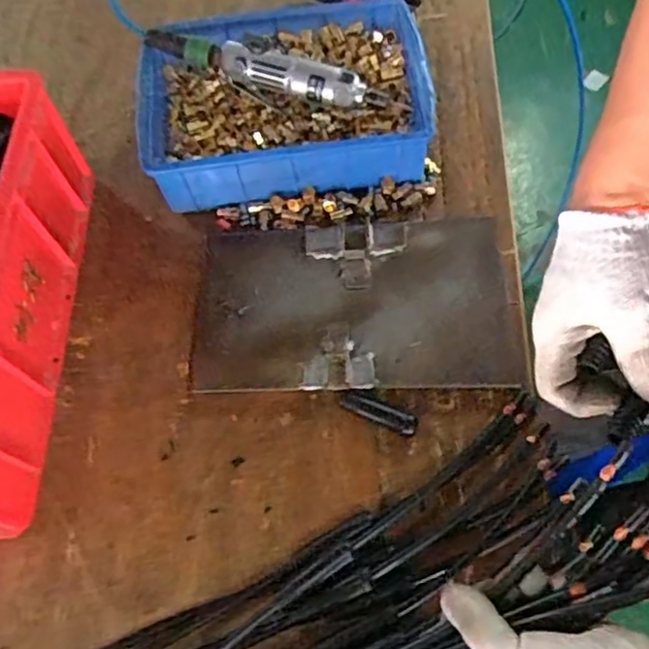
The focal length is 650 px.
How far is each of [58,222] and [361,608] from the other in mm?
452

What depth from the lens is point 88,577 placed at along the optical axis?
1.826 feet

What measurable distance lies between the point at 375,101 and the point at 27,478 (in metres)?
0.482

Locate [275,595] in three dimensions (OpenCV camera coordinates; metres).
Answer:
(-0.038, 0.216, 0.524)

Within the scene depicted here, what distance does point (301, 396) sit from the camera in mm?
601

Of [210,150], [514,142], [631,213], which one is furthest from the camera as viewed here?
[514,142]

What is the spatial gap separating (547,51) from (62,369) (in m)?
1.644

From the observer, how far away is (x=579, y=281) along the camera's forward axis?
42.1 cm

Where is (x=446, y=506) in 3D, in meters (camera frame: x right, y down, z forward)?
(0.103, 0.153, 0.546)

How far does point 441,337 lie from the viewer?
61.2 centimetres

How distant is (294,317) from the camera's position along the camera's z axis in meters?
0.623

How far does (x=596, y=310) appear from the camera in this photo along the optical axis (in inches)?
16.56

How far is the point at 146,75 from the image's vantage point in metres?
0.707

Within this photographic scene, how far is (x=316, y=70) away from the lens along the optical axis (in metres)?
0.653

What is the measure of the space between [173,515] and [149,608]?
75mm

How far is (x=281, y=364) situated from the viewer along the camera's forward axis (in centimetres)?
60.9

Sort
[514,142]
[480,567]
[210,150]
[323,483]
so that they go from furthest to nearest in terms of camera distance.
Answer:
[514,142] > [210,150] > [323,483] > [480,567]

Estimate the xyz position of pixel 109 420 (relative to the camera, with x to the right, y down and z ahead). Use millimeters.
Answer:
(-198, 88, 611)

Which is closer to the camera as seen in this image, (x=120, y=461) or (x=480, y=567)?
(x=480, y=567)

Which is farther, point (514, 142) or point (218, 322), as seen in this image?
point (514, 142)

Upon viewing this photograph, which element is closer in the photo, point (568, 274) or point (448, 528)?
point (568, 274)

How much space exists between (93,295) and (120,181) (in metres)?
0.151

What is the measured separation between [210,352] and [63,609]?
24.3cm
